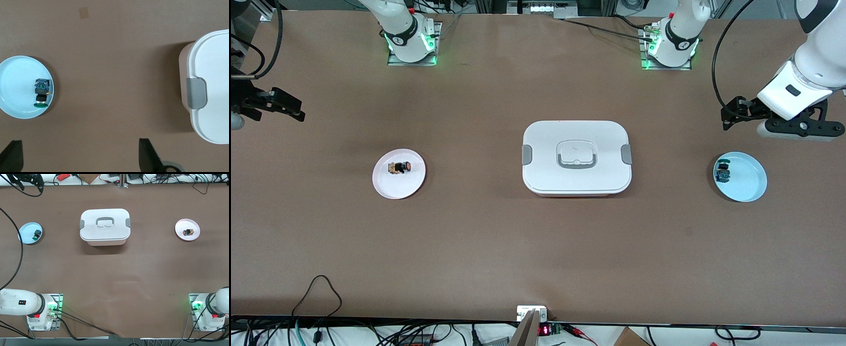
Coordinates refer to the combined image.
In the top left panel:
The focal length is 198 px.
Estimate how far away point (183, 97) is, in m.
0.506
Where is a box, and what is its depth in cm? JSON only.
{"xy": [222, 86], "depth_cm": 38.9}
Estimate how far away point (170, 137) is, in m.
0.567
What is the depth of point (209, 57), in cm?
38.3
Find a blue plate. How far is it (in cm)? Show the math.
Position in the image: (12, 91)
Opposite edges: (22, 55), (22, 118)
Span in pixels = 118 − 55 = 63 px
Physical span ≈ 18.4 cm
Depth = focal length × physical span ÷ span in pixels = 198 × 18.4 ÷ 63 = 57.8 cm
